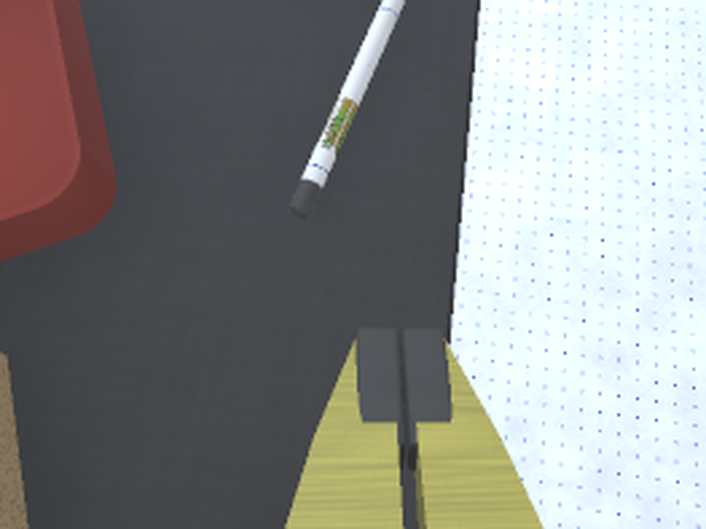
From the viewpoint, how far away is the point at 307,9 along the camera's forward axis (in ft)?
0.88

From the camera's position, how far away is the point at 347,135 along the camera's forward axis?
253mm

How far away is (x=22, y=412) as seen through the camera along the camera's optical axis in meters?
0.24

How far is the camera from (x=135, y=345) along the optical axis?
23.9 centimetres

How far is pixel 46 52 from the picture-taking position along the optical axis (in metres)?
0.27

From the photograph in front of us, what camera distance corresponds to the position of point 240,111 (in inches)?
10.21

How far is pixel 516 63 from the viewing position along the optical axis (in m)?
0.97

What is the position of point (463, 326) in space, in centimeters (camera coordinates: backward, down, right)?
(-87.8, 7.7, 14.1)

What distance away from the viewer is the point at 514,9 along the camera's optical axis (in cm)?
99.4

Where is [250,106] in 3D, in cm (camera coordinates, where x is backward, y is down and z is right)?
(-26.0, -6.3, -4.0)

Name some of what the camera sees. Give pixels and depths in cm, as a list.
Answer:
- pen [353,89]: 24.9 cm
